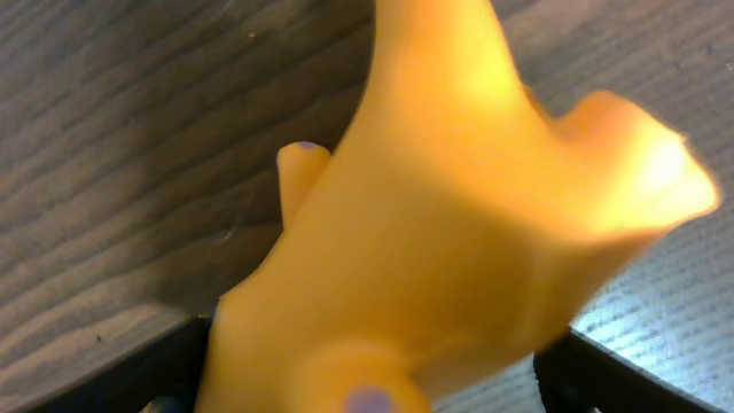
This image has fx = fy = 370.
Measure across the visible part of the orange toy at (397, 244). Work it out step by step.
True size ~ 8.6 cm
Opposite edges: (279, 161), (542, 345)
Size in pixels = sqrt((542 - 279)**2 + (345 - 161)**2) = 321 px
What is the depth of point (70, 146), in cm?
12.8
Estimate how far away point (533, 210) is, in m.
0.068
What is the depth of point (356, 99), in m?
0.115
